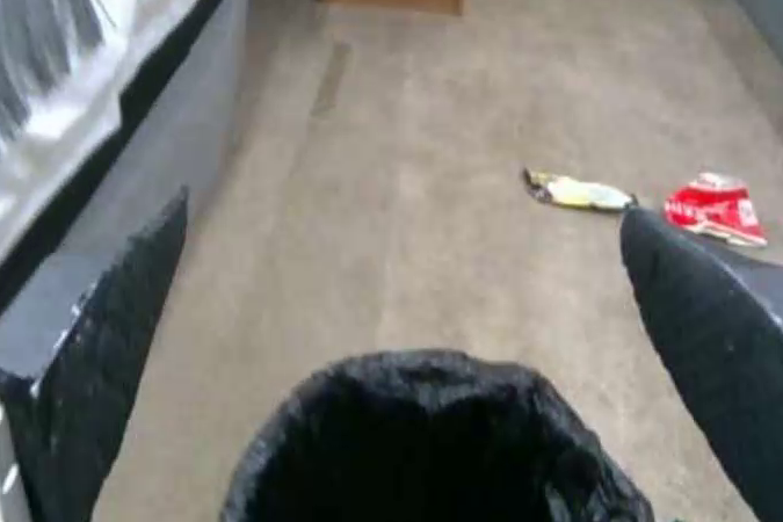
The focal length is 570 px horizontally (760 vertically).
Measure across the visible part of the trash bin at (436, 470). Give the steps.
Actual size ≈ 25.5 cm
Edge pixels: (236, 469), (623, 472)
Apparent size = √((623 - 236)² + (472 - 469)²) = 387 px
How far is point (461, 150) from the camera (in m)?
1.135
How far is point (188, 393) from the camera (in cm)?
74.8
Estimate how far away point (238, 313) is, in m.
0.841
